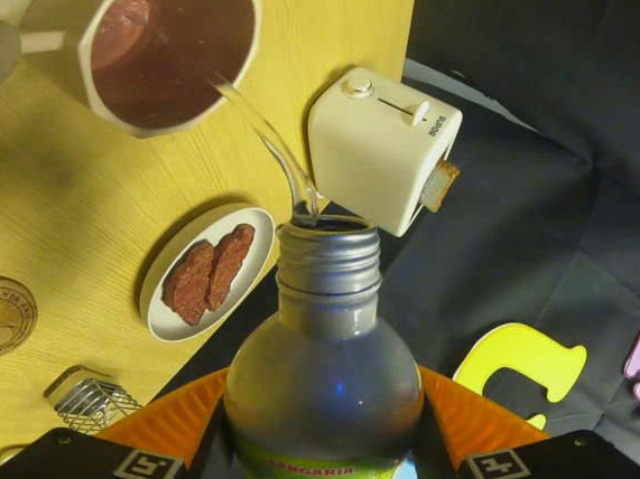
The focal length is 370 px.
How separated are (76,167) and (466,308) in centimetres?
67.4

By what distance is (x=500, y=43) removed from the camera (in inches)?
24.14

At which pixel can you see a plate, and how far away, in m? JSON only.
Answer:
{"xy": [207, 272], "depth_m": 0.390}

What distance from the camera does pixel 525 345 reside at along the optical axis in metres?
0.634

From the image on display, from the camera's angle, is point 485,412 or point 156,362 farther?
point 156,362

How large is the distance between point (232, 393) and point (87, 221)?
0.705 ft

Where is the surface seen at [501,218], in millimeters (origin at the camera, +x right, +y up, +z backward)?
(392, 49, -727)

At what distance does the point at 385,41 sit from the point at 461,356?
0.629 meters

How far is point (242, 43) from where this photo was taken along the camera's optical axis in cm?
12.8

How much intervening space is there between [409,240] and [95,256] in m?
0.571

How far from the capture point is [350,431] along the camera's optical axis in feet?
0.292

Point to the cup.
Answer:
(168, 44)

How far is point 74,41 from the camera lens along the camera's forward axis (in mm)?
70

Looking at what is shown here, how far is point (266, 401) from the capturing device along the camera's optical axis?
9.5 centimetres

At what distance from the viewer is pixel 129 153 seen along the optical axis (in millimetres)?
240

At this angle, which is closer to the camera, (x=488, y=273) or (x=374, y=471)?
(x=374, y=471)

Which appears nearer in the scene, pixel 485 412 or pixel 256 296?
pixel 485 412

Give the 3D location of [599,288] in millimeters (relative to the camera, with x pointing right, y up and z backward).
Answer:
(647, -137, -670)

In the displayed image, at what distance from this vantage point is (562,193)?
0.748 metres

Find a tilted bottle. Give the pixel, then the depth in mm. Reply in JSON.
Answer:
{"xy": [323, 393], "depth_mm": 91}
